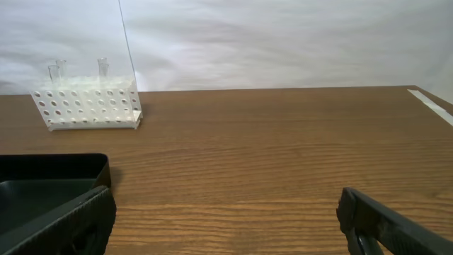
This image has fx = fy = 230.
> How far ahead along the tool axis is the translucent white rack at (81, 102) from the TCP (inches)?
About 13.2 inches, forward only.
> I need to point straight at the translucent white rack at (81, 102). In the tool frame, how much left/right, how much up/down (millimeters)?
Go 284 millimeters to the left and 90 millimeters down.
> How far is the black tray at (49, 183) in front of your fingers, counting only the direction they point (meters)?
Still 0.185 meters.
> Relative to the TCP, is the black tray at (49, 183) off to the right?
no
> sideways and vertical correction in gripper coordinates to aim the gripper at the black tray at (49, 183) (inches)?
The sideways and vertical offset from the gripper's axis to the black tray at (49, 183) is 10.4 inches to the left and 6.2 inches down.
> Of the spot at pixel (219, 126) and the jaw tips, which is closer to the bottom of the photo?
The jaw tips are closer to the bottom edge than the spot at pixel (219, 126).
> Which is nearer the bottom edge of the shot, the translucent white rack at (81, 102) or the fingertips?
The fingertips are closer to the bottom edge than the translucent white rack at (81, 102).
